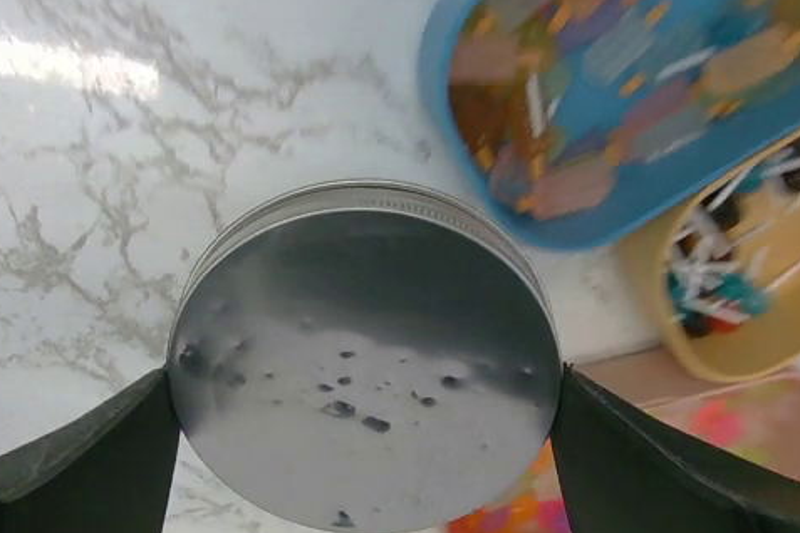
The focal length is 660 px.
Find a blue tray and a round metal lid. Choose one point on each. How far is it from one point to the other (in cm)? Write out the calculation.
Blue tray: at (438, 66), depth ≈ 20.0 cm
Round metal lid: at (364, 351), depth ≈ 13.1 cm
Gap in the image plane ≈ 8.5 cm
Depth gap = 20.0 − 13.1 = 6.9 cm
Total distance = √(gap in the image plane² + depth gap²) = √(8.5² + 6.9²) = 10.9 cm
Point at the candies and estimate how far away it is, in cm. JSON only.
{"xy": [629, 47], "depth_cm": 23.9}
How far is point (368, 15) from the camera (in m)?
0.23
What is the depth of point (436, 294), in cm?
12.5
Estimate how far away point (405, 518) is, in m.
0.15
